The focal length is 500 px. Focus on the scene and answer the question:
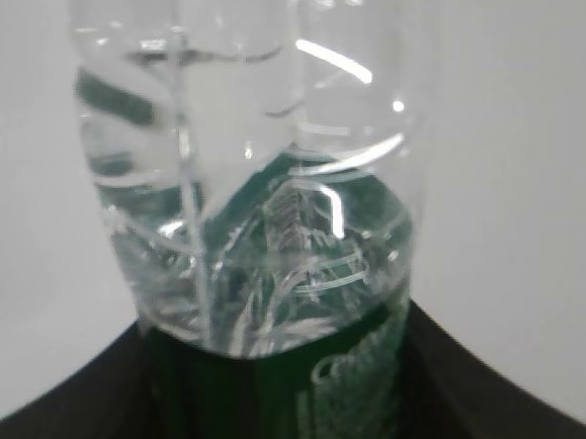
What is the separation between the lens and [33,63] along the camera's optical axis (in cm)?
22.0

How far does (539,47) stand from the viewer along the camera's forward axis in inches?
9.59

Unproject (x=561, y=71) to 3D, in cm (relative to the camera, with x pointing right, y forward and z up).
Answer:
(13.1, 24.5, 7.3)

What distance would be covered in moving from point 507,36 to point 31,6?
0.223m

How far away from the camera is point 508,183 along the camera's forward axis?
247mm

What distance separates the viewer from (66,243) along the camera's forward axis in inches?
8.95

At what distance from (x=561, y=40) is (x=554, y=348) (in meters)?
0.151

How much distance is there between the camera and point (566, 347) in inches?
9.96

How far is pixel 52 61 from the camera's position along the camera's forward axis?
0.726ft

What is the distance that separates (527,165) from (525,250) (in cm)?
4.2

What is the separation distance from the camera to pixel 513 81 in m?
0.244

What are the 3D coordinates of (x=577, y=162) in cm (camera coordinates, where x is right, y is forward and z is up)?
(14.0, 24.9, 2.8)

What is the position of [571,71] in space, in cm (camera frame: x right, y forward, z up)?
(13.6, 24.5, 7.3)

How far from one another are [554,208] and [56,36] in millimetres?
249

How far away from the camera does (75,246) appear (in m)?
0.228

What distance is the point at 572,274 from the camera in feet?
0.824

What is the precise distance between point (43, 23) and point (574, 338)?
29.3 cm

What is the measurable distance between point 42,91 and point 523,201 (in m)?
0.233
